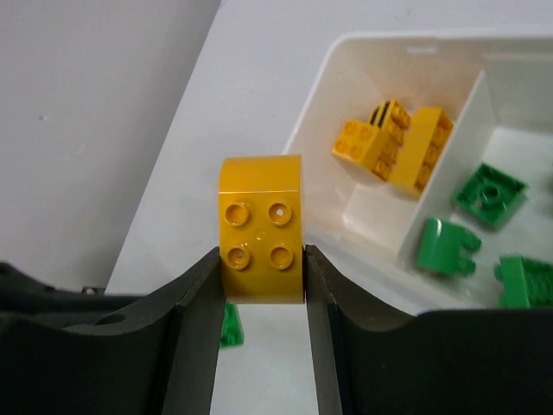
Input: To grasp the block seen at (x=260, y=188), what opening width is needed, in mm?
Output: 30
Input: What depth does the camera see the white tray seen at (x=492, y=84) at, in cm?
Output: 20.9
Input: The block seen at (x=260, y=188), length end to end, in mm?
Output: 57
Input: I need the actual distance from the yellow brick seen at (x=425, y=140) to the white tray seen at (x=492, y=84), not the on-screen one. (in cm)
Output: 5.4
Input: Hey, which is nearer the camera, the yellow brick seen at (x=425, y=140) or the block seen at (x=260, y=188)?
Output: block
